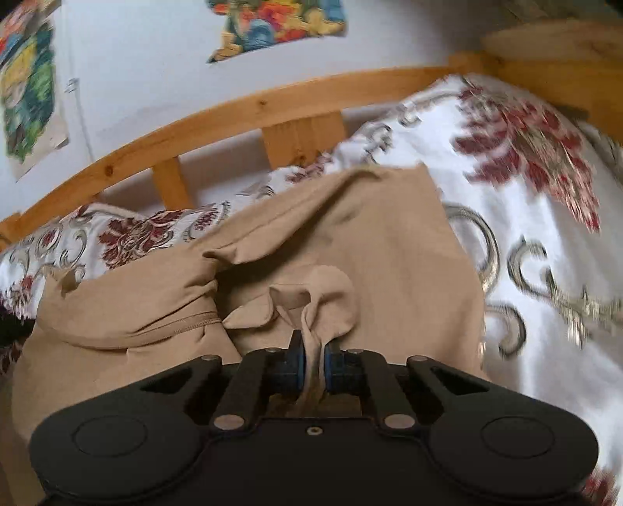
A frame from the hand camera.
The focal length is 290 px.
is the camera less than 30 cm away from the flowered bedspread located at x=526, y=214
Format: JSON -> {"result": true}
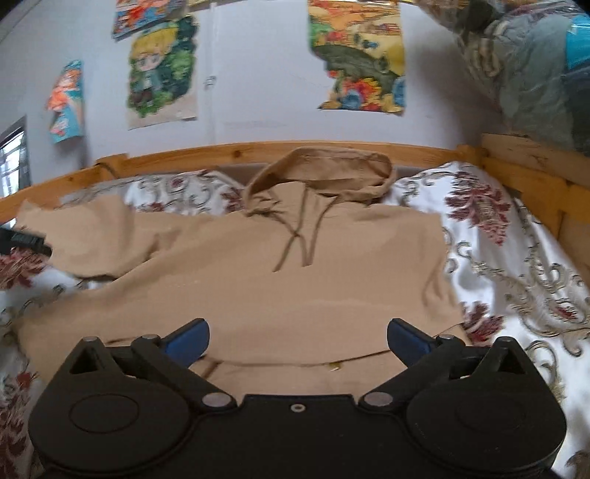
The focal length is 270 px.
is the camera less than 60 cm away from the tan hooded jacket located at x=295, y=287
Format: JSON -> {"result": true}
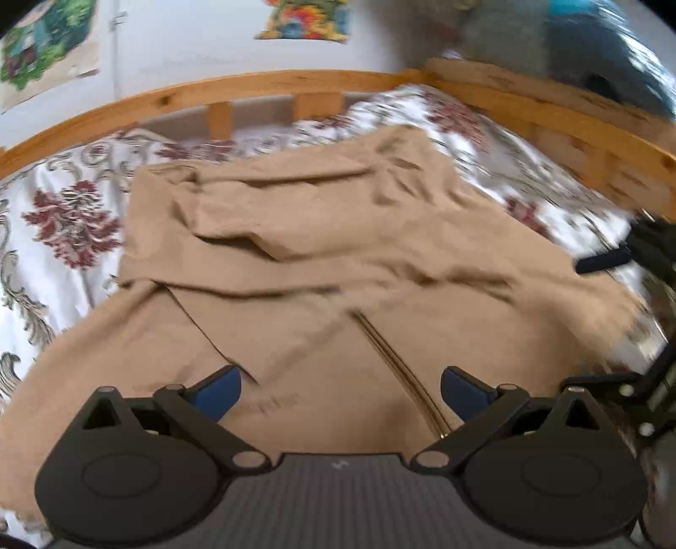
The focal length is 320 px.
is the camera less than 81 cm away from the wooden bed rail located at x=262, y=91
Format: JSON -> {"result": true}
